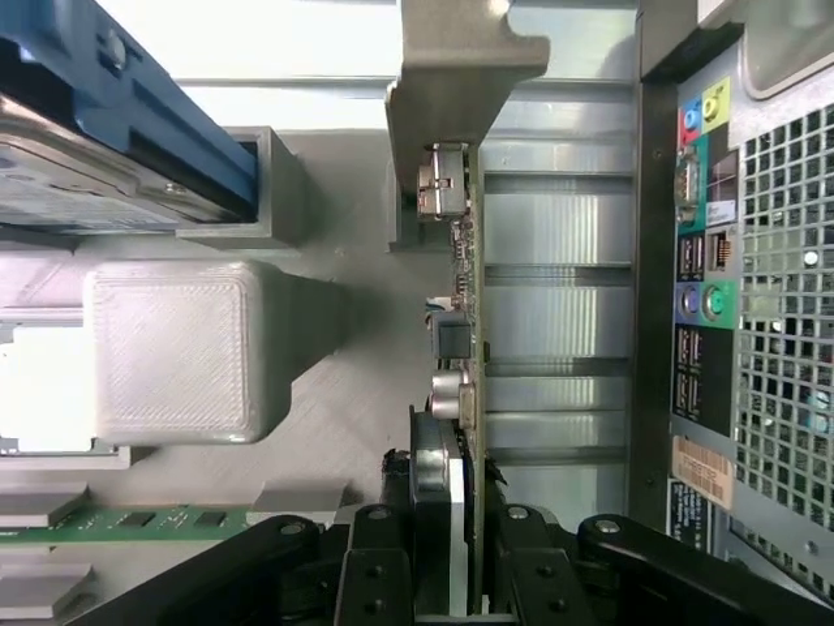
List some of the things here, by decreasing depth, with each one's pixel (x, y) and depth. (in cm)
- green RAM module: [86, 524]; 20.0 cm
- blue hard drive caddy: [68, 63]; 7.7 cm

